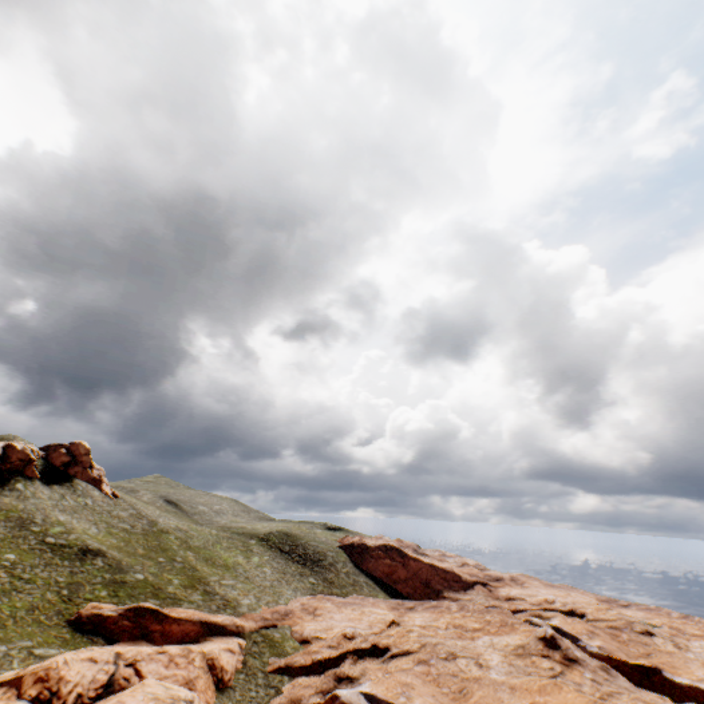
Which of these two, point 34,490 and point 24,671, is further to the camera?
point 34,490

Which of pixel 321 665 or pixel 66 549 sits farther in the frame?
pixel 66 549

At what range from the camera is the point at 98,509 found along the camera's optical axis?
65657 millimetres

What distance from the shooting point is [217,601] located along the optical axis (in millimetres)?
51370

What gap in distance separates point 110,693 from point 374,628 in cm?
3039

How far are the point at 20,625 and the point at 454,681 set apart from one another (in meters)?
41.2

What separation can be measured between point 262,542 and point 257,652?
109ft

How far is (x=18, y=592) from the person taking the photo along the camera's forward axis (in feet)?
134

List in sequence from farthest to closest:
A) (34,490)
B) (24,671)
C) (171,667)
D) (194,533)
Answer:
(194,533)
(34,490)
(171,667)
(24,671)

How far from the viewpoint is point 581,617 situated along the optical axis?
6790cm

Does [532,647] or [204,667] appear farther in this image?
[532,647]

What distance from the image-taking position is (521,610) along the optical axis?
229ft

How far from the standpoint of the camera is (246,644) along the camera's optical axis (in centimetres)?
4416

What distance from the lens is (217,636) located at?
143 feet

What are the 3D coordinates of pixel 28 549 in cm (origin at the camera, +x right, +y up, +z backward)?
(-3966, -2446, -4820)

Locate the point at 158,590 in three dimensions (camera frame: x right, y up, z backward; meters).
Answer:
(-23.98, -29.78, -49.35)

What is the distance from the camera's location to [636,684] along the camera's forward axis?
51.6 m

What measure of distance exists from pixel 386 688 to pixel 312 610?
23.6 meters

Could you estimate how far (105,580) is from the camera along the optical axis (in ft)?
157

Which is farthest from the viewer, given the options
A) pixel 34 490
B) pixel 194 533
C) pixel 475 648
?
pixel 194 533

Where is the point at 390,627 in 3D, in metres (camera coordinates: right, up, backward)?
(4.63, -35.48, -52.86)

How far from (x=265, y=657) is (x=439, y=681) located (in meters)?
17.8

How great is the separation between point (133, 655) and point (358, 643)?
75.9 feet
